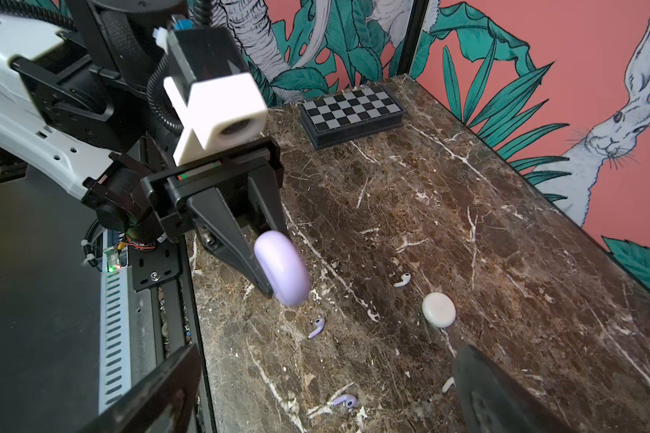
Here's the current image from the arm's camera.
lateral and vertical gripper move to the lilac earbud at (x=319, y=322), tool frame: 1 cm to the left / 23 cm down
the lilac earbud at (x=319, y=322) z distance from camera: 39 cm
